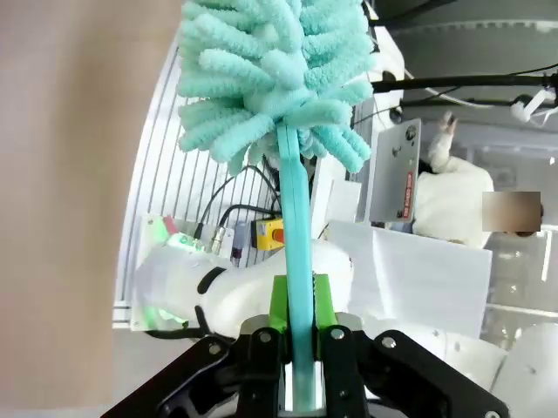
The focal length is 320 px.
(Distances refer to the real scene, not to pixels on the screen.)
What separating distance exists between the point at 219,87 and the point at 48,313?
404 millimetres

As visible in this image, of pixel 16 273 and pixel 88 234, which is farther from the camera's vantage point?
pixel 88 234

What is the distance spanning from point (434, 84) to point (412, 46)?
290.0 cm

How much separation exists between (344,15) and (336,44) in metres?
0.015

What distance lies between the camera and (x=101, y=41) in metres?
0.351

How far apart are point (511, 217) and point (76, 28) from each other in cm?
161.0

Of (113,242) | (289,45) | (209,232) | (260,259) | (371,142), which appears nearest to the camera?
(289,45)

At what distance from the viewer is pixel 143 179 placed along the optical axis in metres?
0.577

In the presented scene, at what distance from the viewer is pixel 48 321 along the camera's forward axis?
0.329m

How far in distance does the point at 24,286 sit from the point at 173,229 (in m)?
0.342

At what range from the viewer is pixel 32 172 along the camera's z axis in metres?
0.308

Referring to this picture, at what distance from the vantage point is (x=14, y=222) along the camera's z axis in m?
0.293

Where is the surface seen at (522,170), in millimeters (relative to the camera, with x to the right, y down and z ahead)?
(1834, -332, 1883)

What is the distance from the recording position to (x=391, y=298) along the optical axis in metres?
0.712

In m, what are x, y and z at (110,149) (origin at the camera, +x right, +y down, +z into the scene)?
(-0.236, -0.090, 0.391)

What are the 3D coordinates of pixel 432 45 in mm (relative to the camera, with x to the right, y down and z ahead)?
(1501, -1668, 2572)

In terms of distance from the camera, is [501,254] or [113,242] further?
[501,254]

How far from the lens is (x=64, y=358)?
0.343m

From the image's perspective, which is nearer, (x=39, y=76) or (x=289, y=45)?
(x=289, y=45)

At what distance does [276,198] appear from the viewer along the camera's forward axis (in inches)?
33.80

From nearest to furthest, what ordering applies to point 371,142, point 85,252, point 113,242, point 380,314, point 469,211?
1. point 85,252
2. point 113,242
3. point 380,314
4. point 371,142
5. point 469,211

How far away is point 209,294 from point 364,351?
1.325 feet

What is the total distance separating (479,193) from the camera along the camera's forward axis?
1.311m
